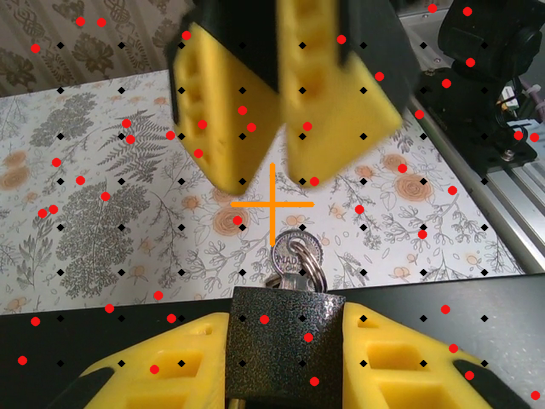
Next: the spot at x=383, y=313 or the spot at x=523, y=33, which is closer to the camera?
the spot at x=383, y=313
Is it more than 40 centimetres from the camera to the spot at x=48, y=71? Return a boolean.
true
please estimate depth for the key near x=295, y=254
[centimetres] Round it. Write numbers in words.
ten centimetres
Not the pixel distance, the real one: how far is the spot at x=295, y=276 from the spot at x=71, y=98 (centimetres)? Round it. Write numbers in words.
fifty-nine centimetres
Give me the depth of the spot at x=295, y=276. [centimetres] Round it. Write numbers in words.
ten centimetres
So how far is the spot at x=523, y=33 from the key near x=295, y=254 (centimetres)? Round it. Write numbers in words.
thirty-five centimetres
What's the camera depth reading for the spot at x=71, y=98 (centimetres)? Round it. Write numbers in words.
fifty-four centimetres
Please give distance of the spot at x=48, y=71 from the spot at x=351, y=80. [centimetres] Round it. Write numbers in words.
sixty-nine centimetres
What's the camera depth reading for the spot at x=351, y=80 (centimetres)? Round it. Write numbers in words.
nine centimetres
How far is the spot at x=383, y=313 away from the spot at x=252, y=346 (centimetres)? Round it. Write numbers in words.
five centimetres
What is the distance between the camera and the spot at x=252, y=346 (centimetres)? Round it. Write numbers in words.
eight centimetres
